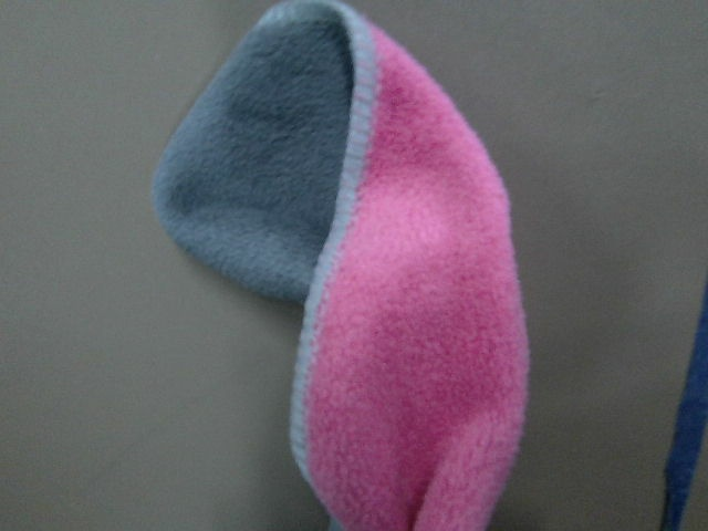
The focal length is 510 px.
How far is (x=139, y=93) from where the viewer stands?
18.2cm

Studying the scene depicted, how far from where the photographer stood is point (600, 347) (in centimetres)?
17.7

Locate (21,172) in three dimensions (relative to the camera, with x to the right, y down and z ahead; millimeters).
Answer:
(-130, -36, 199)

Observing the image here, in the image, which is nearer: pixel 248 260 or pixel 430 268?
pixel 430 268

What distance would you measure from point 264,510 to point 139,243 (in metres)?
0.126

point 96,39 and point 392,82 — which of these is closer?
point 392,82

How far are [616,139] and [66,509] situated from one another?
11.14 inches

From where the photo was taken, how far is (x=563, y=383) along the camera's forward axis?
18.2 centimetres

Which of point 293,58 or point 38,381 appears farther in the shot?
point 38,381

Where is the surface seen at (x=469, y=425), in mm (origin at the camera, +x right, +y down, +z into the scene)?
(31, 43, 137)

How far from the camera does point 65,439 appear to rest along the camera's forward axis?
0.762 feet

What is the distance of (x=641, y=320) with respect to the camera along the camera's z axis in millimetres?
172

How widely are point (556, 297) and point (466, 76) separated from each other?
3.11 inches

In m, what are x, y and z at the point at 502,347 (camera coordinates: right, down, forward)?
(0.040, 0.023, 0.138)

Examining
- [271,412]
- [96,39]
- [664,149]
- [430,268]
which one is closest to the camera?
[430,268]

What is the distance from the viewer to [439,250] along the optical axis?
0.448ft

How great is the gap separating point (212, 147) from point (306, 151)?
31mm

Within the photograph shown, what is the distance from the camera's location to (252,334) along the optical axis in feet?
0.656

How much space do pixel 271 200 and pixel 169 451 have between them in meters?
0.126

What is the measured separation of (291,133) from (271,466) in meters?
0.138

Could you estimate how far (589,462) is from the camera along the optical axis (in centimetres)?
18.8

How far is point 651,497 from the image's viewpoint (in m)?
0.188

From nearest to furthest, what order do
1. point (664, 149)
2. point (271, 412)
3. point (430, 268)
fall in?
point (430, 268) → point (664, 149) → point (271, 412)
